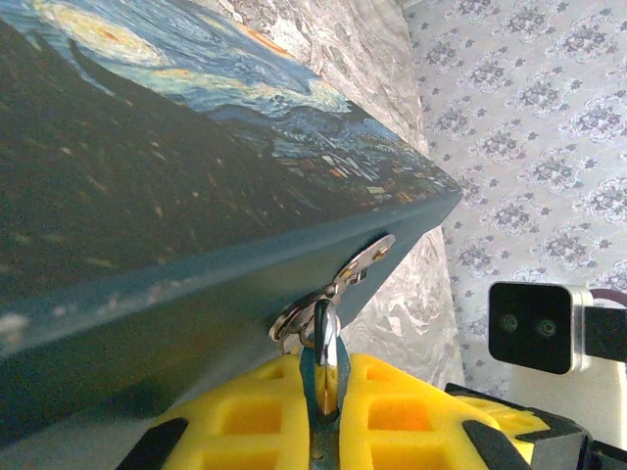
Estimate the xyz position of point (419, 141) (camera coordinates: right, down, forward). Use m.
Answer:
(0.152, -0.141, 0.574)

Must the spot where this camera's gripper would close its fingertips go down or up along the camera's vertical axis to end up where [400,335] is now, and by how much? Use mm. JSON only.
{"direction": "down", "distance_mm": 73}

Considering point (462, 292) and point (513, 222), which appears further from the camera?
point (462, 292)

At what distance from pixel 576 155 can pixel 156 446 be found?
65.3 centimetres

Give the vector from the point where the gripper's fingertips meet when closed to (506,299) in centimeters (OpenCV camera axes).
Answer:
(9.5, -0.2, 10.4)

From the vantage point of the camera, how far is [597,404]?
170 millimetres

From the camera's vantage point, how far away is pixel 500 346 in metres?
0.20

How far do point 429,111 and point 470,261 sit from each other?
26.8cm

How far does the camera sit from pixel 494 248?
618mm

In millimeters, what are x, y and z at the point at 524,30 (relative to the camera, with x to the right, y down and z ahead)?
(315, -313, 581)

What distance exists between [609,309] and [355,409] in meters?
0.16

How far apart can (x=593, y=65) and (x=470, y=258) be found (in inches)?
12.80

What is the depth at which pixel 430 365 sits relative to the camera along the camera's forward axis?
1.570 feet

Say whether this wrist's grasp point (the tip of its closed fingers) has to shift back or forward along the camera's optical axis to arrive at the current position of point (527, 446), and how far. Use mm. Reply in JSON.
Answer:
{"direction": "forward", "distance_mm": 29}

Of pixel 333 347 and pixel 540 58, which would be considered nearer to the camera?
pixel 333 347

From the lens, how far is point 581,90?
0.55 meters

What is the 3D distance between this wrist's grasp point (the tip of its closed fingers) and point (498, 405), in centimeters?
11.5

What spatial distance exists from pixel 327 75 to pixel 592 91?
1.388 ft

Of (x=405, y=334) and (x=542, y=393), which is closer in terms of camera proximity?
(x=542, y=393)

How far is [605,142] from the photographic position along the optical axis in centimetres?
53.3

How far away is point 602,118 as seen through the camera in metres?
0.54

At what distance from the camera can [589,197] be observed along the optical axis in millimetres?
546

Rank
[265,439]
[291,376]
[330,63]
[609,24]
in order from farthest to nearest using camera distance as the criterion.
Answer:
1. [609,24]
2. [330,63]
3. [291,376]
4. [265,439]

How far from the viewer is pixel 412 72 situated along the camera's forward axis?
59.5cm

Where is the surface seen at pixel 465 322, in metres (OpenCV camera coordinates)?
(0.249, 0.147, 0.645)

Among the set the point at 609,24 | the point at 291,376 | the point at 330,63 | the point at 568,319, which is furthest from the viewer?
the point at 609,24

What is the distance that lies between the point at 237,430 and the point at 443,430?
3.6 cm
